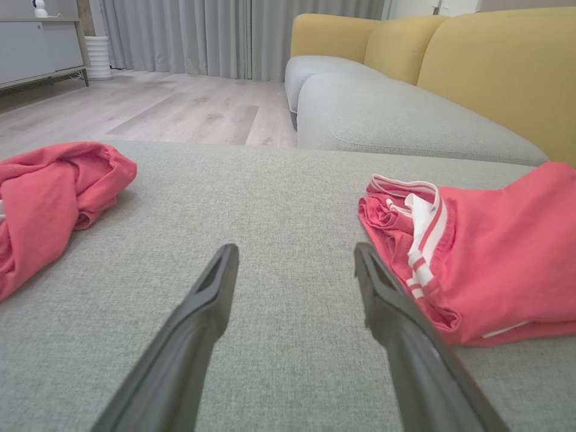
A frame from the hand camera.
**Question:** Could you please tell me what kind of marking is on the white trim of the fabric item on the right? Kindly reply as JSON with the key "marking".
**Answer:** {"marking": "stripes"}

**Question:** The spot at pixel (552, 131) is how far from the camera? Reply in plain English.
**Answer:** That's 715mm.

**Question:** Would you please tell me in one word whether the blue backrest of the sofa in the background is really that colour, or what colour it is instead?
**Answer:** Yellow

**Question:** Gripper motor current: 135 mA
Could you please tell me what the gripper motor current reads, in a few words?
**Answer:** It reads 135 mA.

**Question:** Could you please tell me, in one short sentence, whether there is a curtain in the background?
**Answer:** Yes, there is a grey curtain in the background.

